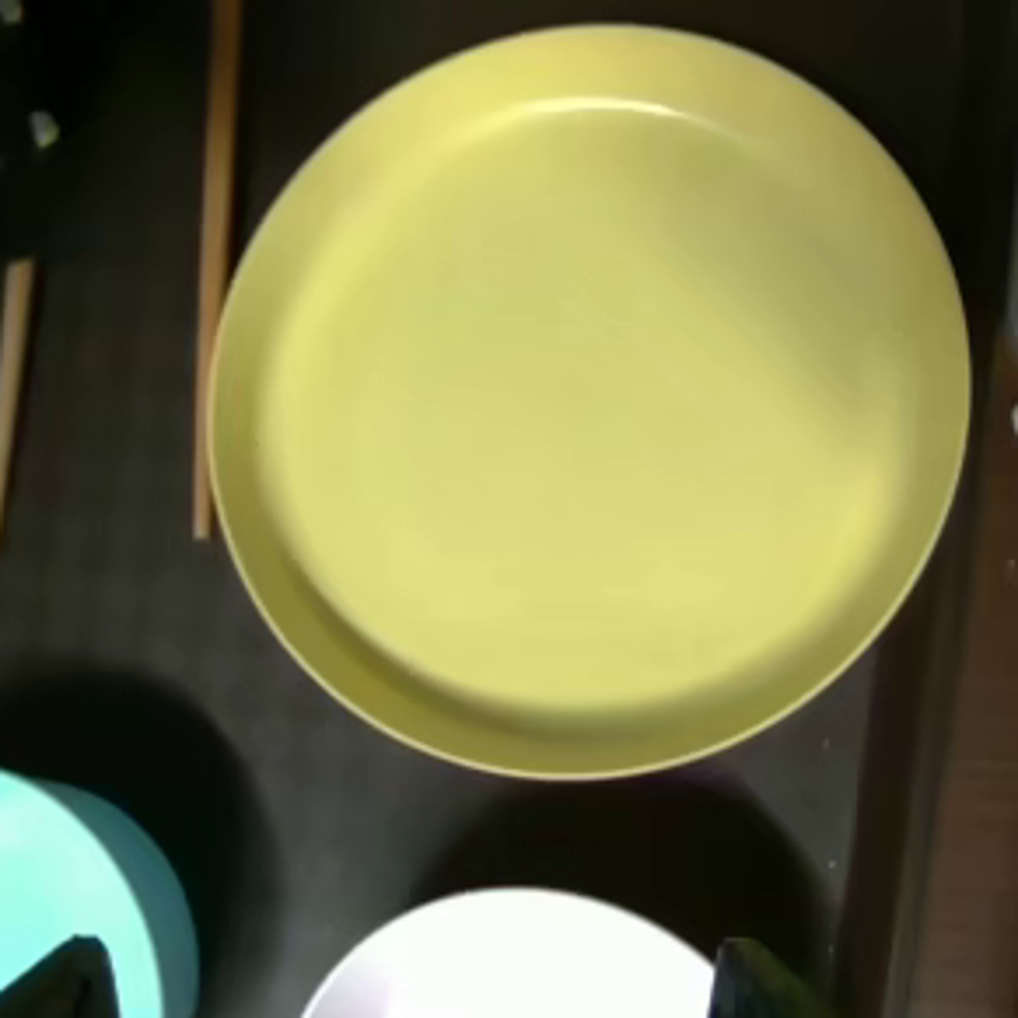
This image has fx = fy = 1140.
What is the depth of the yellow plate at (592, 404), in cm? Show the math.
Actual size ≈ 18.4 cm
Edges: (215, 402), (967, 402)
Apparent size = 967 - 215 = 752 px
Depth = focal length × actual size / apparent size = 1140 × 18.4 / 752 = 27.9 cm
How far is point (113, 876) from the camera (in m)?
0.291
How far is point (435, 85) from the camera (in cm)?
28.8
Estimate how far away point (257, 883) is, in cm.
31.5
